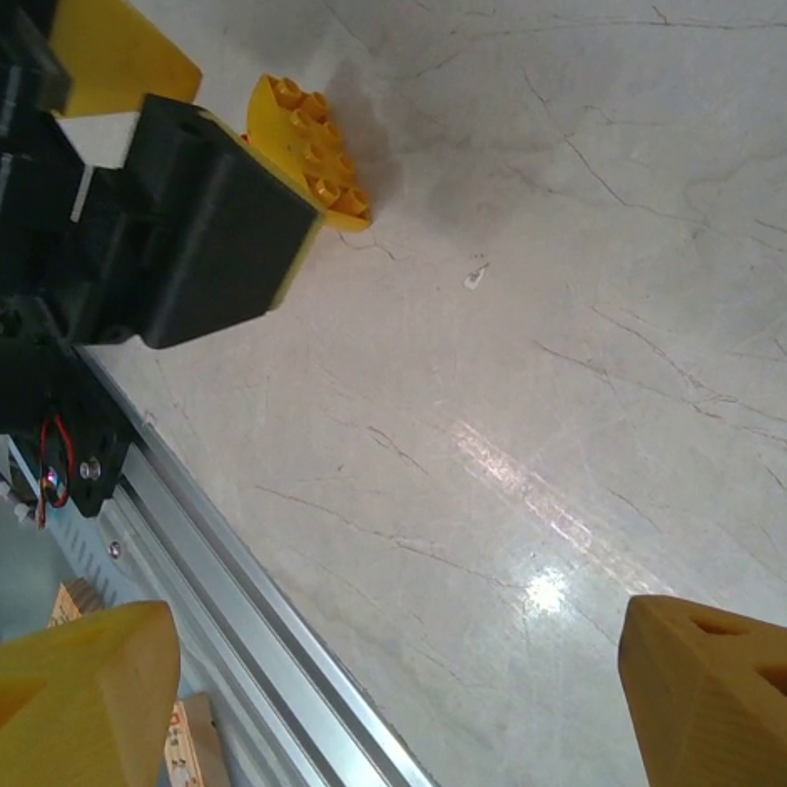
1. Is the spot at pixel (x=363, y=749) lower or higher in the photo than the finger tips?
lower
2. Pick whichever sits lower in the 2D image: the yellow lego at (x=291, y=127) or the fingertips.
the fingertips
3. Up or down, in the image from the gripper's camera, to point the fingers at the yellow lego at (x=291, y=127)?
up
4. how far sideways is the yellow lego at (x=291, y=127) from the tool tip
left by 3.8 cm
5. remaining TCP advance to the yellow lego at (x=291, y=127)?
~19.6 cm
